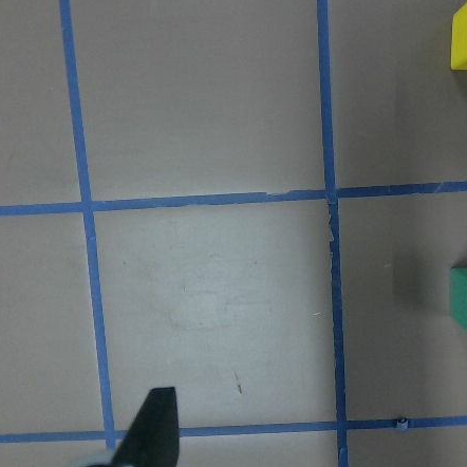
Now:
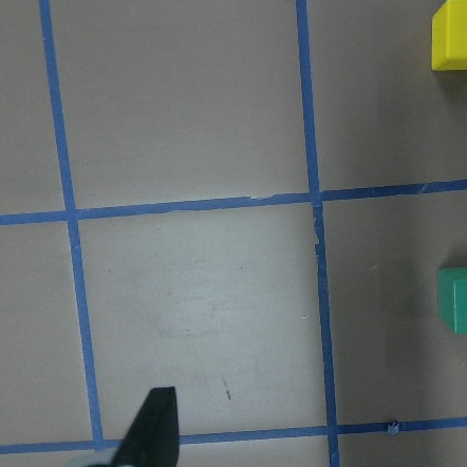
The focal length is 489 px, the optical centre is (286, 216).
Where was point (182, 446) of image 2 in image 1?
[189, 441]
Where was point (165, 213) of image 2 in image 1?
[180, 207]
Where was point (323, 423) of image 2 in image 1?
[333, 418]
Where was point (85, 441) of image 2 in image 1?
[96, 431]
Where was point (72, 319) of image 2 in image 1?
[85, 310]
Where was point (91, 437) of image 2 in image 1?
[102, 428]
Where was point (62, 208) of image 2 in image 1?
[78, 200]
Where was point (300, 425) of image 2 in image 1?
[310, 419]
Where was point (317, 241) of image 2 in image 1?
[331, 238]
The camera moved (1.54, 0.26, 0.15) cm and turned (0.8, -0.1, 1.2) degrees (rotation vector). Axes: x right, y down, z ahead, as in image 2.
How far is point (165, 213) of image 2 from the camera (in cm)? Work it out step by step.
Match in image 1: (180, 207)
Lens distortion: small
Corrected for the turn = (180, 207) rotated by (-0.8, 0.1, -1.2) degrees = (181, 216)
Disparity in x = 181 - 165 = 16 px
Pixels from centre = 181 - 286 = -105 px
Depth = (focal length * move right - pixels from centre * move ahead) / disparity = (489 * 1.54 - (-105) * 0.15) / 16 = (753.06 - (-15.75)) / 16 = 768.81 / 16 = 48.1 cm
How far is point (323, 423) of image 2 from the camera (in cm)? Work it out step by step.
Match in image 1: (333, 418)
Lens distortion: small
Corrected for the turn = (333, 418) rotated by (-0.8, 0.1, -1.2) degrees = (338, 425)
Disparity in x = 338 - 323 = 15 px
Pixels from centre = 338 - 286 = 52 px
Depth = (focal length * move right - pixels from centre * move ahead) / disparity = (489 * 1.54 - 52 * 0.15) / 15 = (753.06 - 7.8) / 15 = 745.26 / 15 = 49.7 cm
